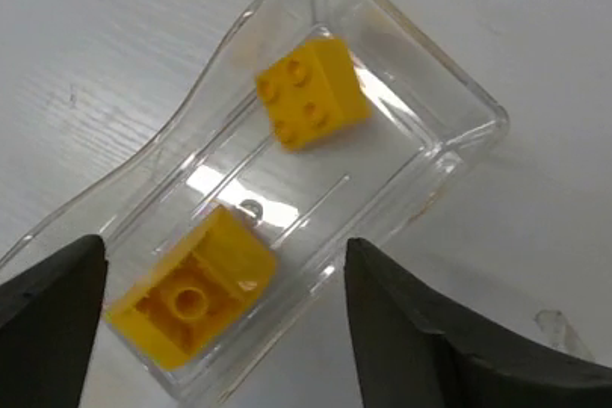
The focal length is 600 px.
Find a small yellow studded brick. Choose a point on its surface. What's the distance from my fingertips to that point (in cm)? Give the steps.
Where the fingertips would meet: pixel (222, 250), depth ≈ 14.9 cm
Small yellow studded brick: pixel (213, 275), depth ≈ 21.5 cm
Ahead = object depth - fingertip depth = 21.5 - 14.9 = 6.6 cm
Right of the fingertips ≈ -0.6 cm
Down from the fingertips ≈ 1.8 cm
Distance = sqrt(ahead^2 + right^2 + down^2) = sqrt(6.6^2 + (-0.6)^2 + 1.8^2) = 6.9 cm
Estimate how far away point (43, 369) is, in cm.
10.5
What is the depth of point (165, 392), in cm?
24.1
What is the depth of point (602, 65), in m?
0.223
